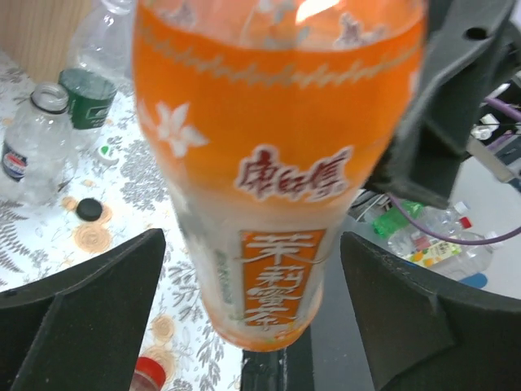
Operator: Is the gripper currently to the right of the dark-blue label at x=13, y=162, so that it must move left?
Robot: yes
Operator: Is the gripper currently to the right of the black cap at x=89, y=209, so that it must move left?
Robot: yes
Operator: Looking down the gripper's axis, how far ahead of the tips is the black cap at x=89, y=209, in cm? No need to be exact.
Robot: Roughly 17 centimeters.
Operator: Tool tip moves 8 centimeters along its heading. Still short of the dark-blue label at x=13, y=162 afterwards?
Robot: yes
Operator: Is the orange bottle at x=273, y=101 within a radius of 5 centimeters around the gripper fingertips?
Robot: no
